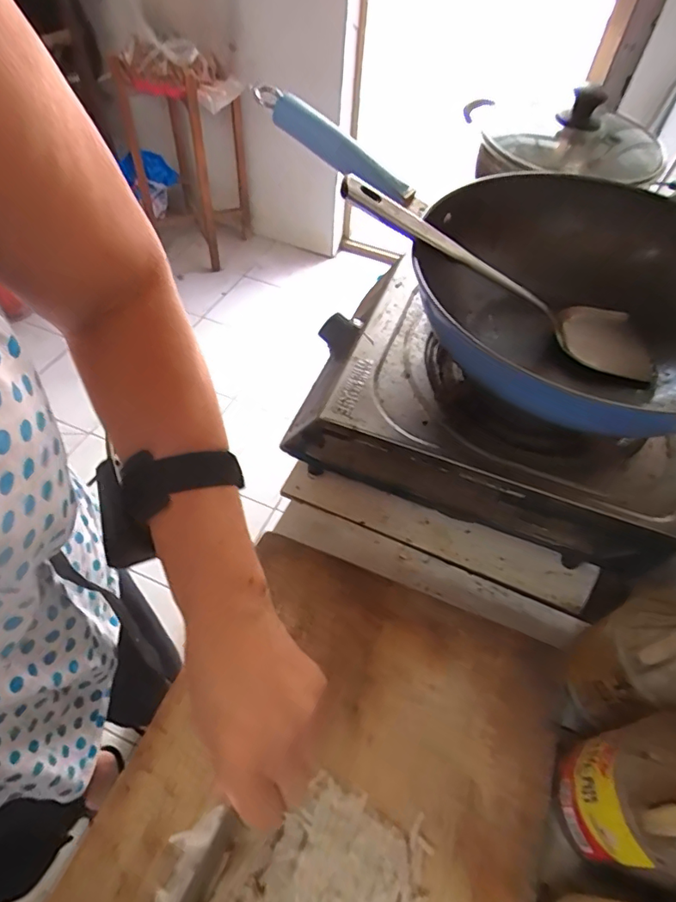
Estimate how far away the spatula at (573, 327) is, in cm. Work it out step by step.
Endpoints: (341, 194), (648, 351)
Actual span ≈ 29.2 cm
Span in pixels = √((648 − 341)² + (351 − 194)²) = 345 px
Focal length ≈ 500 px
Distance = focal length × actual span / span in pixels = 500 × 29.2 / 345 = 42.3 cm
